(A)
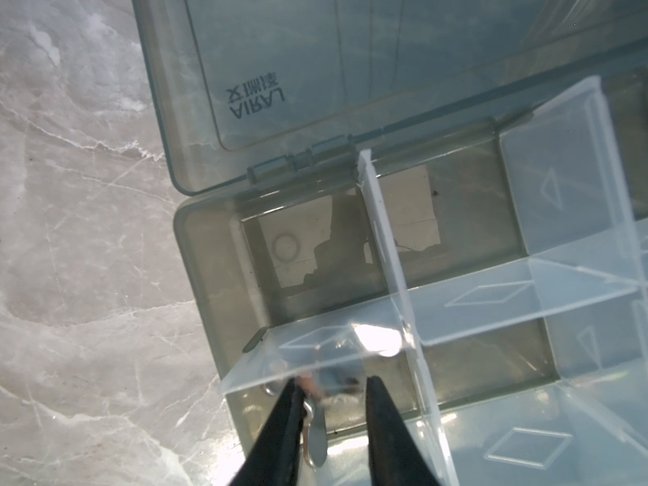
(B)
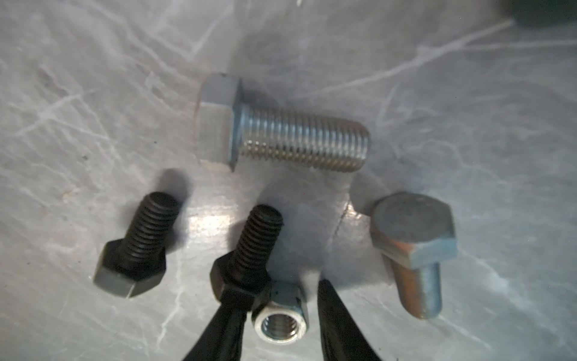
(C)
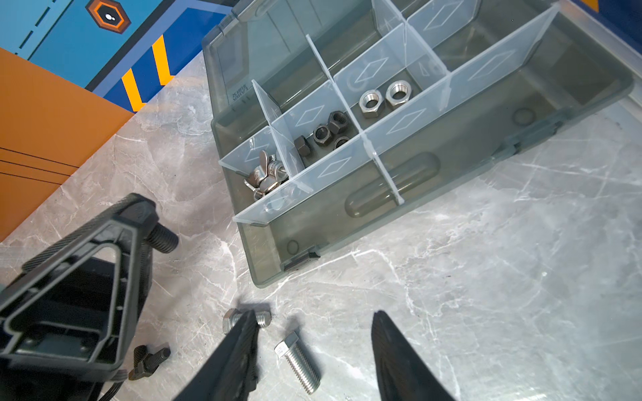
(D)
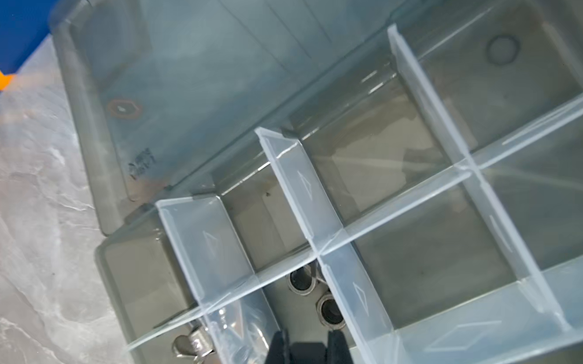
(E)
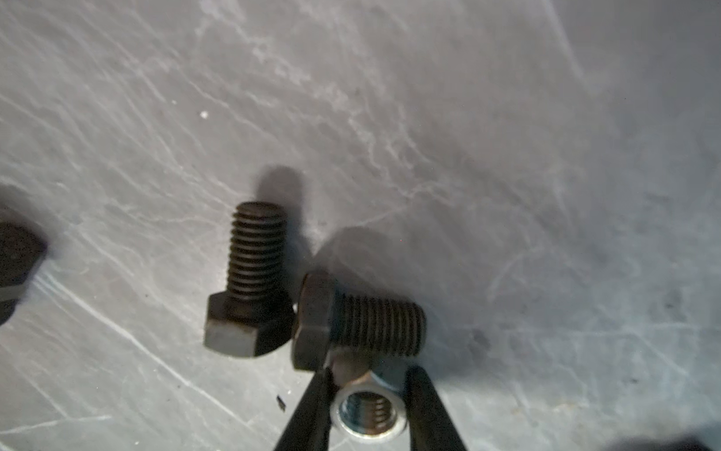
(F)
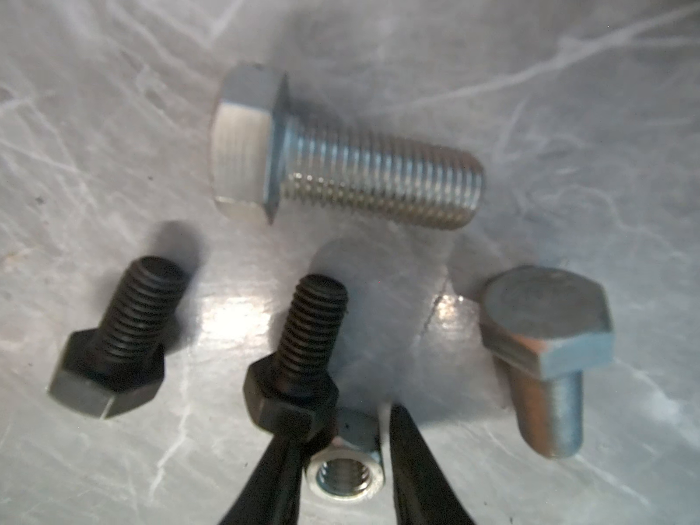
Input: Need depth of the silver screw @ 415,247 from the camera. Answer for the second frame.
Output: It's 2.4 in away.
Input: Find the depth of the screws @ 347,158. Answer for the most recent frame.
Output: Depth: 2.1 in.
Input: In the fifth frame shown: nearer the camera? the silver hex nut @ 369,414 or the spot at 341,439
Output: The silver hex nut @ 369,414 sits closer.
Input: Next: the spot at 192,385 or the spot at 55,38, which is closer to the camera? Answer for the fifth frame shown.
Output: It's the spot at 55,38.
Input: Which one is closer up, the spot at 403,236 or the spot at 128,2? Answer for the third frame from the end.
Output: Pretty sure it's the spot at 403,236.
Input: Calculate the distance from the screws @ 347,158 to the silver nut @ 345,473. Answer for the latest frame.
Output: Straight line: 3.3 in.
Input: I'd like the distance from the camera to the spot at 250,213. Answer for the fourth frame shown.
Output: Estimated at 8.3 in.
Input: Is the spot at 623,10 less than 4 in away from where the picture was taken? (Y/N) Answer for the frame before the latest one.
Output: Y
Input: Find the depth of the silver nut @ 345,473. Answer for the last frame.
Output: Somewhere near 3.5 in.
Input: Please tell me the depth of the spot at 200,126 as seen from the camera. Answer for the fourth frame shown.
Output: About 8.9 in.
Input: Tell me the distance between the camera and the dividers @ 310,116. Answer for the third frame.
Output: That's 9.3 in.
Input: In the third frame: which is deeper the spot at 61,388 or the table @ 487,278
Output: The table @ 487,278 lies farther out.
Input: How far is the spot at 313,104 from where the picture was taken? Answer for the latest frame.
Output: The camera is 2.5 in from the spot at 313,104.
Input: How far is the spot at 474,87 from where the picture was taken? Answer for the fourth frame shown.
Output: About 6.1 in from the camera.
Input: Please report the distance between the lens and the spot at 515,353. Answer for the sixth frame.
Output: 2.5 in or so.
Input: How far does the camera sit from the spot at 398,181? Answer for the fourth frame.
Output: Looks like 6.8 in.
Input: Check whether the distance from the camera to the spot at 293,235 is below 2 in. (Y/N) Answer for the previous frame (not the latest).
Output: N
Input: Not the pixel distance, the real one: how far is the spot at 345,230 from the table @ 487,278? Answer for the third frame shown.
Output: About 4.8 in, straight-line.
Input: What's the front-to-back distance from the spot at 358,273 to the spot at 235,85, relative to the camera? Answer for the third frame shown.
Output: 4.3 in farther.
